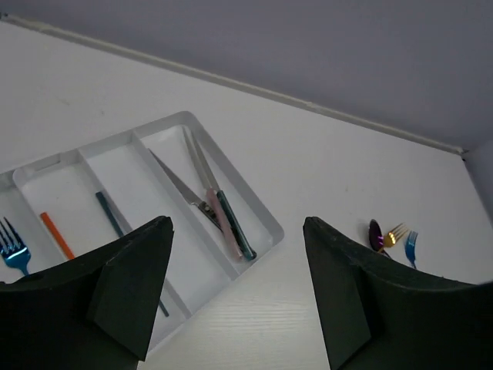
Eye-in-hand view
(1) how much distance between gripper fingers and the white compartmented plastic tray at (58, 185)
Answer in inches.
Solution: The gap is 13.5 in.
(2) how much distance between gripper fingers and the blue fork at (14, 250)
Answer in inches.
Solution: The gap is 12.6 in.
